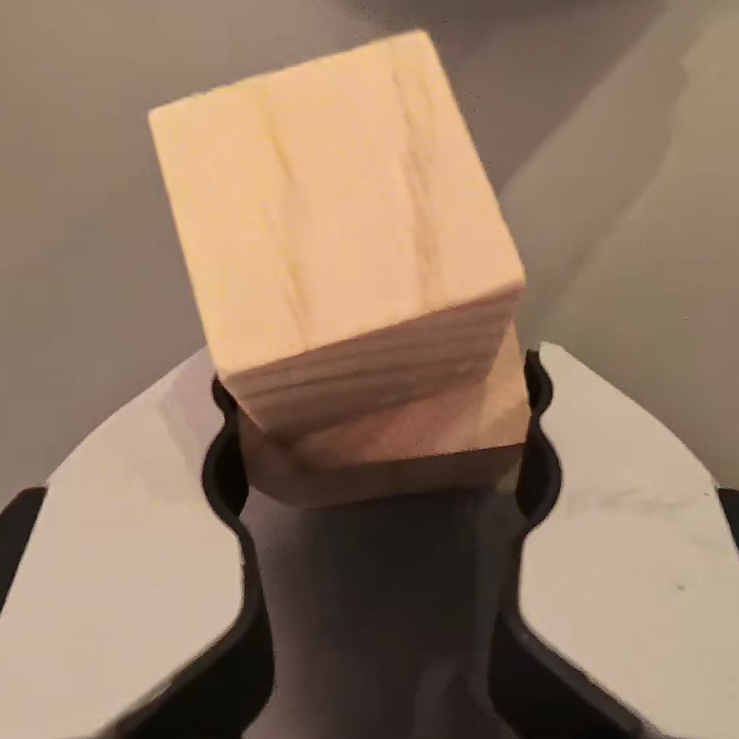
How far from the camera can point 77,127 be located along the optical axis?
20.2 cm

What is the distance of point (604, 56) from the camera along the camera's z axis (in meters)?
0.193

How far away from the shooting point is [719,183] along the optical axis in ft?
0.583

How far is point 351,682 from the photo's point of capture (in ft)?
0.483

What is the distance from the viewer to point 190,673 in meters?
0.065

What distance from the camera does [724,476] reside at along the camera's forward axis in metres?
0.154

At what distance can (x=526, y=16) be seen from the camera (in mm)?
200

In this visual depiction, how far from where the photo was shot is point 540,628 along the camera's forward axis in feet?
0.228
